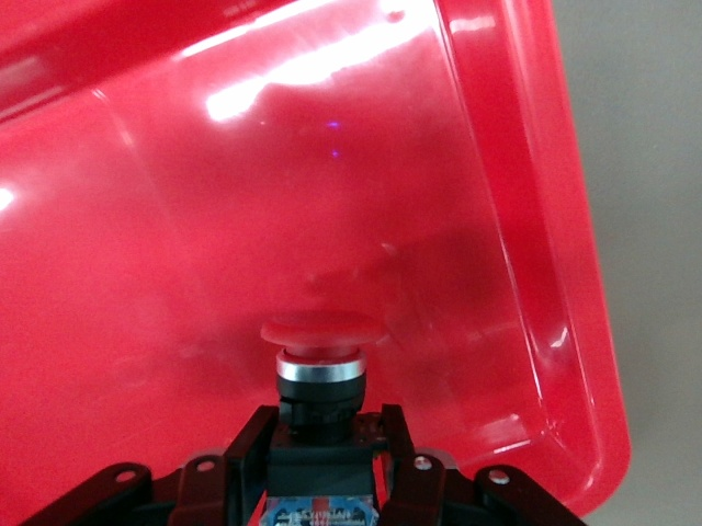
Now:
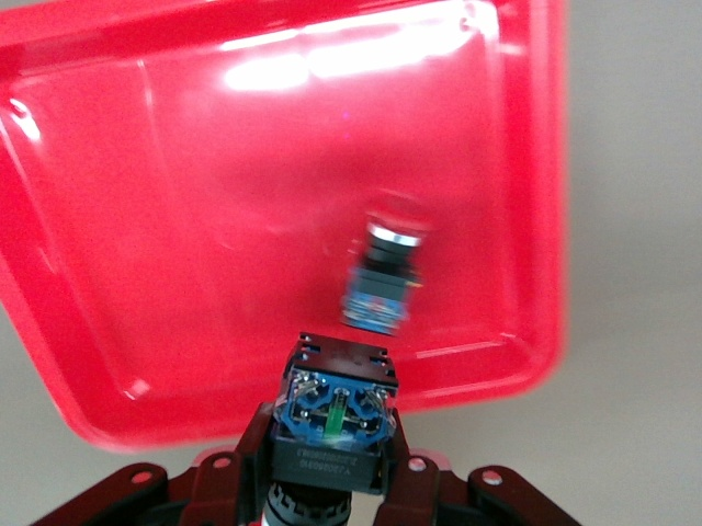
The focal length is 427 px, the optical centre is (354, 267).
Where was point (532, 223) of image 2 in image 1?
[560, 289]
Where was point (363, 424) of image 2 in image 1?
moved
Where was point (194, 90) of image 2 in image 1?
[31, 189]
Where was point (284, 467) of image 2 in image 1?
moved
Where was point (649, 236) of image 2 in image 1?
out of view
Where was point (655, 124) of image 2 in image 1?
out of view
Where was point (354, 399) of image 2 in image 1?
moved
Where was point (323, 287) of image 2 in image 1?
hidden
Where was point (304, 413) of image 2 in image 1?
moved
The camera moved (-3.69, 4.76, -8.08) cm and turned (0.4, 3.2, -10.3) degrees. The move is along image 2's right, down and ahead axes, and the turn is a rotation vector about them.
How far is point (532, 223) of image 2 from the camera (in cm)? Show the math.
Match in image 1: (560, 289)
Lens distortion: small
Corrected for the turn = (560, 289) rotated by (-0.4, -3.2, 10.3) degrees = (524, 325)
Disparity in y = 325 − 223 = 102 px
Pixels from centre = 325 − 267 = 58 px
Depth = (focal length × move down − pixels from centre × move ahead) ÷ disparity = (427 × 4.76 − 58 × (-8.08)) ÷ 102 = (2032.52 − (-468.64)) ÷ 102 = 2501.16 ÷ 102 = 24.5 cm
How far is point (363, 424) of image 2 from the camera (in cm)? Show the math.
Match in image 1: it moved, so can't triangulate
Depth by eye ≈ 13.0 cm
